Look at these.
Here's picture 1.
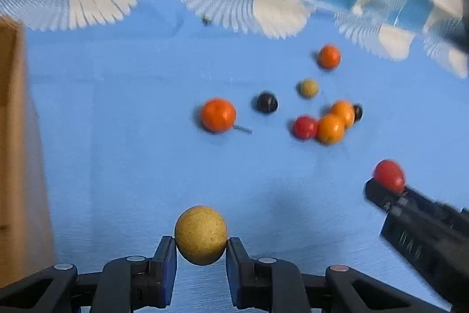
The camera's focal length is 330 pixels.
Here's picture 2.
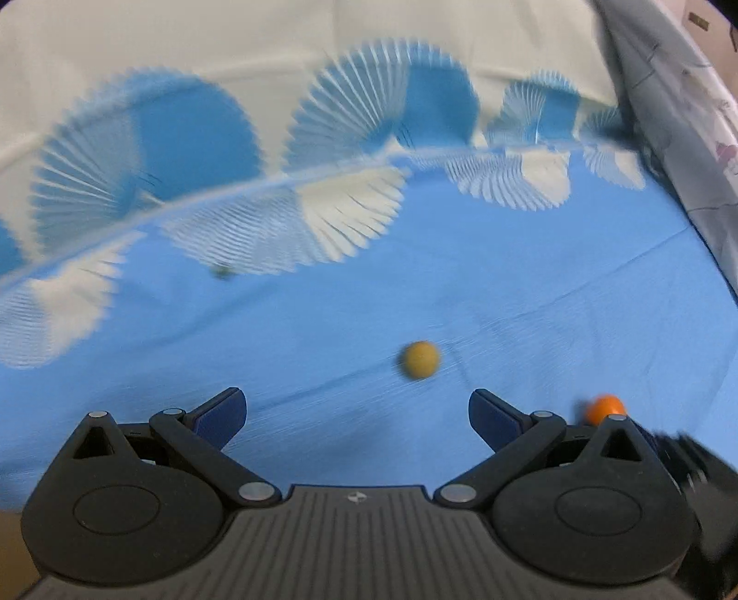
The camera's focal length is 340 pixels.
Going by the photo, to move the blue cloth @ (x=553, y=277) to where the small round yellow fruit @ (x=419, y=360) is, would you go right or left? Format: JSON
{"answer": "left"}

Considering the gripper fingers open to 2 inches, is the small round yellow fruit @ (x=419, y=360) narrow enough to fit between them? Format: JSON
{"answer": true}

